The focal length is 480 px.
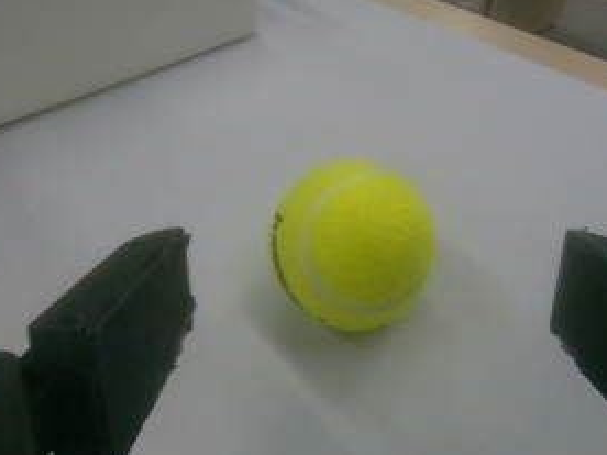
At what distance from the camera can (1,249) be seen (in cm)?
24.3

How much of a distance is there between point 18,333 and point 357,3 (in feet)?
1.330

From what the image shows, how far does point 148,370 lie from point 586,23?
98.93 inches

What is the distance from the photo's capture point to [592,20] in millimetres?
2042

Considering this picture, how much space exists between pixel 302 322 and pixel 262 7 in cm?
34.5

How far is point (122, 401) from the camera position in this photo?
7.0 centimetres

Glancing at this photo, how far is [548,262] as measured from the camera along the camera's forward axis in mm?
232

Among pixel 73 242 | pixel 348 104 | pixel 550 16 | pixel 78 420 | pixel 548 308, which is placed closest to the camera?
pixel 78 420

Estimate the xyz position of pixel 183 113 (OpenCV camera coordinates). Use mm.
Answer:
(-80, -77, 324)

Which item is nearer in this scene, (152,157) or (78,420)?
(78,420)

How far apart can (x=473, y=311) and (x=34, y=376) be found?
0.614 feet

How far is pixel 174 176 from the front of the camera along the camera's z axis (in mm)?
279

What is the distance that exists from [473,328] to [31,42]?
0.977 feet

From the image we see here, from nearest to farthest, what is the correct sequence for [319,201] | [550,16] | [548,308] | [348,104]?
[319,201]
[548,308]
[348,104]
[550,16]

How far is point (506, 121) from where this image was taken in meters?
0.316

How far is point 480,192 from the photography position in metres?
0.268

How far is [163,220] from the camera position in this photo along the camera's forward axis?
0.837 feet

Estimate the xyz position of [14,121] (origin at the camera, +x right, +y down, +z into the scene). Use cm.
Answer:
(-18.7, -6.8, 31.7)

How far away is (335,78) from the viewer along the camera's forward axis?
35.7 centimetres

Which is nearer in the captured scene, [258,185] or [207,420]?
[207,420]

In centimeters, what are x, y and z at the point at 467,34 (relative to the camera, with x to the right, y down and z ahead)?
(16.3, -19.3, 46.4)

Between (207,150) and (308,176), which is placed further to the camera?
(207,150)
